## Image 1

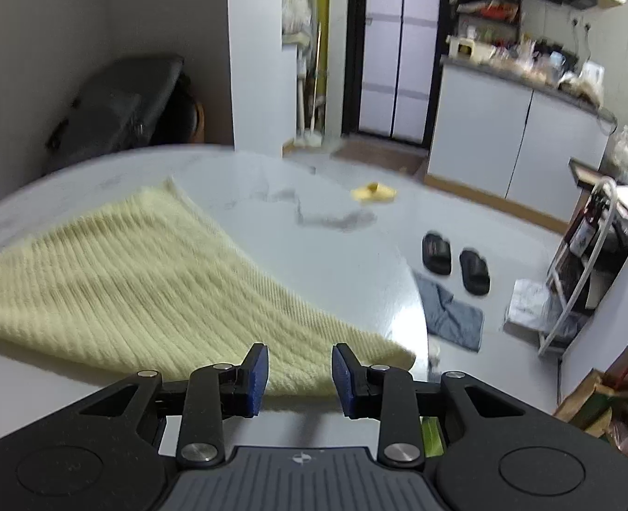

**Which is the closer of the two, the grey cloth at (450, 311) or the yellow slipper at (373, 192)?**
grey cloth

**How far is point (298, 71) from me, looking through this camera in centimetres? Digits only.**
202.3

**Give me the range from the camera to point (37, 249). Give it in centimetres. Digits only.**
25.7

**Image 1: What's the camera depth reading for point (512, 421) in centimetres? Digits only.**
5.9

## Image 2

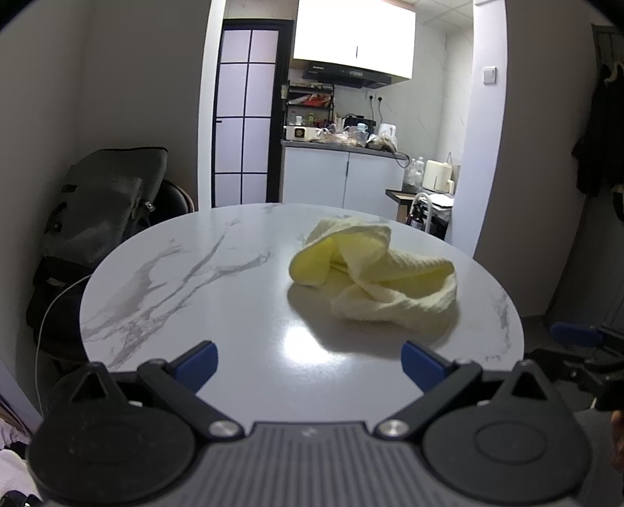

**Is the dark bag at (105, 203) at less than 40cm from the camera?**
no

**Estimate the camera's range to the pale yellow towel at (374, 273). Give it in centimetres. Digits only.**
28.6

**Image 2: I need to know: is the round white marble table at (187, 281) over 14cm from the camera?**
yes

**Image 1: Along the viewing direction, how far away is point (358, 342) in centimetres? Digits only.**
20.1

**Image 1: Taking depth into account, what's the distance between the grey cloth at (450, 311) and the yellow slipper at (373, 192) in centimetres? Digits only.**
81.7

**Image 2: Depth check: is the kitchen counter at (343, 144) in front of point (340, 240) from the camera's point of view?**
no

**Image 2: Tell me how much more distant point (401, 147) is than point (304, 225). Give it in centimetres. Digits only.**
204.2

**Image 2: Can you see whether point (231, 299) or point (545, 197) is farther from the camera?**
point (545, 197)

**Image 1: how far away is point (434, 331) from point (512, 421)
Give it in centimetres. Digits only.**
116.1

